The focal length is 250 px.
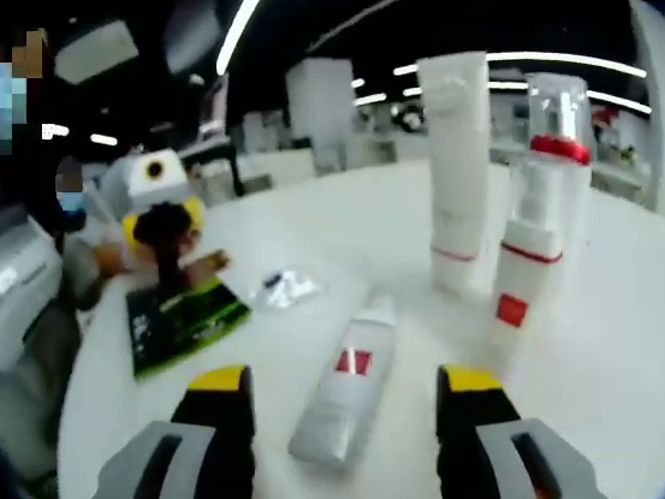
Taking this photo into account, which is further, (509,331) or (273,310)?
(273,310)

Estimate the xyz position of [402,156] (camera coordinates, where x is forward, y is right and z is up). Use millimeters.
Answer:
(2790, 803, 1093)

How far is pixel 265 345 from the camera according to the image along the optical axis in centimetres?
16.9

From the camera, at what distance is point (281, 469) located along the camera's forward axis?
0.087m

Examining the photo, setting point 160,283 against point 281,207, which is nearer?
point 160,283

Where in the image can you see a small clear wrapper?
[285,287]

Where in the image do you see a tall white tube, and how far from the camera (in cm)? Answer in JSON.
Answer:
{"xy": [458, 167], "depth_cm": 15.2}

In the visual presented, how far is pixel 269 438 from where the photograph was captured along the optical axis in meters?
0.104

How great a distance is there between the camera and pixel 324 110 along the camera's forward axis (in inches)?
156.53

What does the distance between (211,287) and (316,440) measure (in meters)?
0.203

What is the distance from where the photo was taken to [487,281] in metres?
0.195

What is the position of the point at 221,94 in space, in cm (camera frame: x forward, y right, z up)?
(70.4, -38.6, 53.3)

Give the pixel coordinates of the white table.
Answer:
(640, 331)

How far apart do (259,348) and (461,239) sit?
16.5cm

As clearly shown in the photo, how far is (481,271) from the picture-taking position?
21.2 cm

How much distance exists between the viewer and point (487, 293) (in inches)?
7.15

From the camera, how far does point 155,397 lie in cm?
12.4

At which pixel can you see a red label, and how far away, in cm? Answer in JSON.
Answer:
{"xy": [354, 362], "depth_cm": 11.6}

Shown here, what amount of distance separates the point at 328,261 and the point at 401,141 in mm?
2892

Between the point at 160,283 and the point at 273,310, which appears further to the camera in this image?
the point at 160,283

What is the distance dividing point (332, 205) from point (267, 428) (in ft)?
1.305
